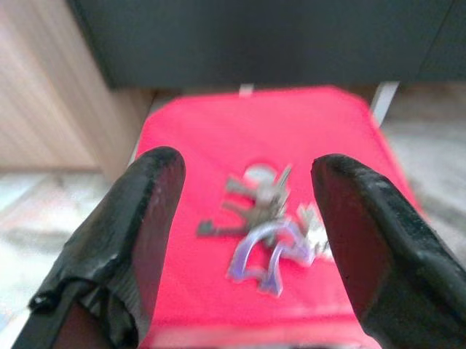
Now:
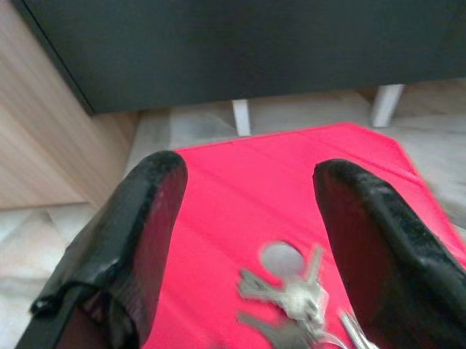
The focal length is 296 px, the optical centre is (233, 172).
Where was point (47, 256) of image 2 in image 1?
[57, 215]
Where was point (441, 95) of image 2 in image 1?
[436, 104]
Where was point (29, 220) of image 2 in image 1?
[43, 183]
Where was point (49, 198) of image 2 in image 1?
[66, 159]
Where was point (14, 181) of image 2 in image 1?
[38, 139]
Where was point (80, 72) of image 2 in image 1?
[106, 48]
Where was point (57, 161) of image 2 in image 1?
[77, 124]
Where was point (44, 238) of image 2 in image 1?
[56, 200]
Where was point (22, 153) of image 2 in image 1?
[48, 112]
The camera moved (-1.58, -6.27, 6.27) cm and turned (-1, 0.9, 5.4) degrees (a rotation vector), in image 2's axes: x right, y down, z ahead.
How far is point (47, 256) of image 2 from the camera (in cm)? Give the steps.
Same point in image 1: (57, 215)
Lens distortion: small
Corrected for the turn = (57, 215) rotated by (1, -0.9, -5.4) degrees = (56, 227)
Parallax in y = 227 − 256 = -29 px
Pixels from centre = 227 − 172 = 55 px
Depth = (focal length × move down − pixels from centre × move ahead) / parallax = (296 × (-6.27) − 55 × 6.27) / (-29) = (-1855.92 − 344.85) / (-29) = -2200.77 / (-29) = 75.9 cm
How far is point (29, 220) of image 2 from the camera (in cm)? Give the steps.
Same point in image 1: (43, 183)
Lens distortion: small
Corrected for the turn = (43, 183) rotated by (1, -0.9, -5.4) degrees = (38, 196)
Parallax in y = 196 − 220 = -24 px
Pixels from centre = 196 − 172 = 24 px
Depth = (focal length × move down − pixels from centre × move ahead) / parallax = (296 × (-6.27) − 24 × 6.27) / (-24) = (-1855.92 − 150.48) / (-24) = -2006.4 / (-24) = 83.6 cm
